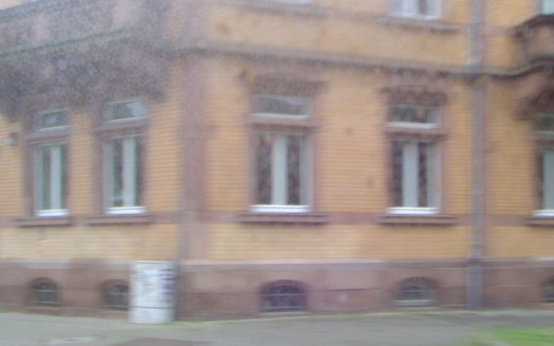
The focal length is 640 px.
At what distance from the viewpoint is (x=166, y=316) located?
36.3 ft

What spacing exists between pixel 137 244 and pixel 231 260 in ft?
6.15

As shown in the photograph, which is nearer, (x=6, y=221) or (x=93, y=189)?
(x=93, y=189)

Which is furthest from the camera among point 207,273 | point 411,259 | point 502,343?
point 411,259

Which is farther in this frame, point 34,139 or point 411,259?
point 34,139

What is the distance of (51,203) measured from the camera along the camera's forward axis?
54.5ft

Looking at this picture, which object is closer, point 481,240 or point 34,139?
point 481,240

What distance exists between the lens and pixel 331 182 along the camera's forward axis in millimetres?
11995

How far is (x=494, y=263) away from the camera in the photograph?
1247 centimetres

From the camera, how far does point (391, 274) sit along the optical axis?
1205 cm

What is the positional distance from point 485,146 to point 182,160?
5.99m

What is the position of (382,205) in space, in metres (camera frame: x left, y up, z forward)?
(-2.05, -0.61, 12.23)

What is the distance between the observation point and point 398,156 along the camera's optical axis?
1785 centimetres

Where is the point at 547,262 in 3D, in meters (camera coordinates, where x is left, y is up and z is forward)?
(-5.57, -1.76, 12.80)

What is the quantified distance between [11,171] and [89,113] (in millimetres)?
2435

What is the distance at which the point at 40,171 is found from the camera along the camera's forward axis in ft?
45.3

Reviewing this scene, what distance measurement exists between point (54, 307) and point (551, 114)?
10934 millimetres

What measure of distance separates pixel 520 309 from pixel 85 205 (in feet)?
29.0

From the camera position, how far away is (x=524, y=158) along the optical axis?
13.0 metres

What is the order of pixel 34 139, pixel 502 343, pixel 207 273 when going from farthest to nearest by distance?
pixel 34 139 → pixel 207 273 → pixel 502 343

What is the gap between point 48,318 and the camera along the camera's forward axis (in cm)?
1229

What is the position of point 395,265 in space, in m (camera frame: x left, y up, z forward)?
(-2.28, -1.71, 12.09)

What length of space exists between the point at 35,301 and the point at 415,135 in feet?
27.3
